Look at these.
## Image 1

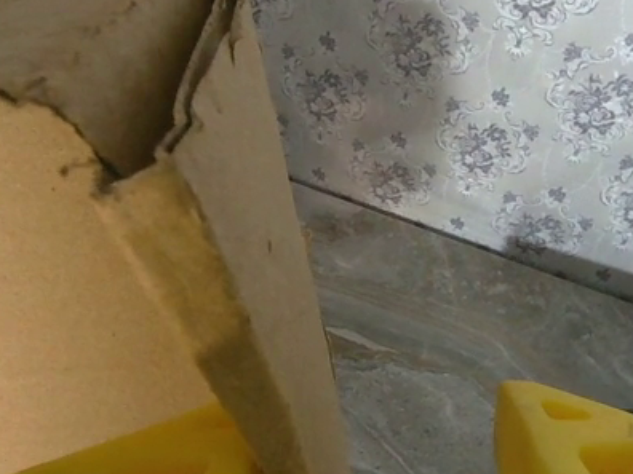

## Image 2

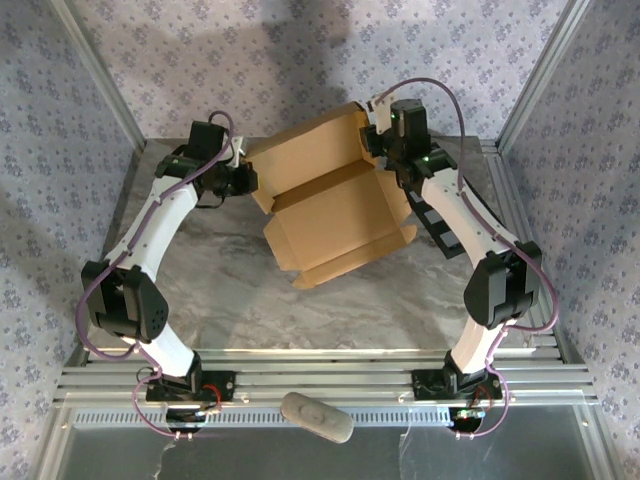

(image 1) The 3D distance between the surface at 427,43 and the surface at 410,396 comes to 9in.
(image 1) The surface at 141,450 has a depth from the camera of 3in.
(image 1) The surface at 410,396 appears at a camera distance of 16in.
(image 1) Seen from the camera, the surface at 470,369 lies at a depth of 17in.
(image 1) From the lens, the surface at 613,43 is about 12in away.
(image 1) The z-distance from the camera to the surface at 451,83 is 15in.
